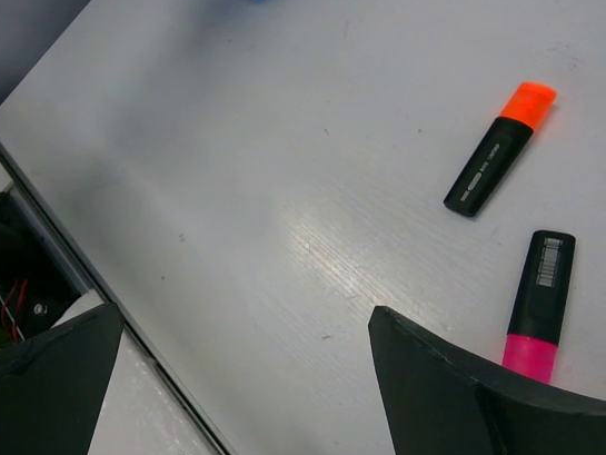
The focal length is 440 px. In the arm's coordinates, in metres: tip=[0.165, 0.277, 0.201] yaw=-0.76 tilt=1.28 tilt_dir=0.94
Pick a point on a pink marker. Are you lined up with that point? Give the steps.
Pink marker: pixel (540, 302)
Spot straight below the gripper: (358, 375)
Offset right in the image ≈ 0.118 m
Offset up in the image ≈ 0.037 m
Image right, in the arm's axes = (cos(yaw), sin(yaw)) = (cos(-0.76), sin(-0.76)) = (0.725, -0.689)
Image up, in the arm's axes = (-sin(yaw), cos(yaw)) = (0.689, 0.725)
Move = offset right · image right + offset up · image up = 0.118 · (0.725, -0.689) + 0.037 · (0.689, 0.725) = (0.111, -0.054) m
New position = tip + move = (0.165, 0.277) + (0.111, -0.054) = (0.276, 0.223) m
Length of the move = √(0.111² + (-0.054)²) = 0.123 m
Lined up (within 0.02 m)? 0.123 ≥ 0.02, so no
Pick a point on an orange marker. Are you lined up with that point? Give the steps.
Orange marker: pixel (510, 131)
Spot straight below the gripper: (358, 375)
Offset right in the image ≈ 0.124 m
Offset up in the image ≈ 0.158 m
Image right, in the arm's axes = (cos(yaw), sin(yaw)) = (cos(-0.76), sin(-0.76)) = (0.725, -0.689)
Image up, in the arm's axes = (-sin(yaw), cos(yaw)) = (0.689, 0.725)
Move = offset right · image right + offset up · image up = 0.124 · (0.725, -0.689) + 0.158 · (0.689, 0.725) = (0.199, 0.029) m
New position = tip + move = (0.165, 0.277) + (0.199, 0.029) = (0.364, 0.306) m
Length of the move = √(0.199² + 0.029²) = 0.201 m
Lined up (within 0.02 m)? 0.201 ≥ 0.02, so no
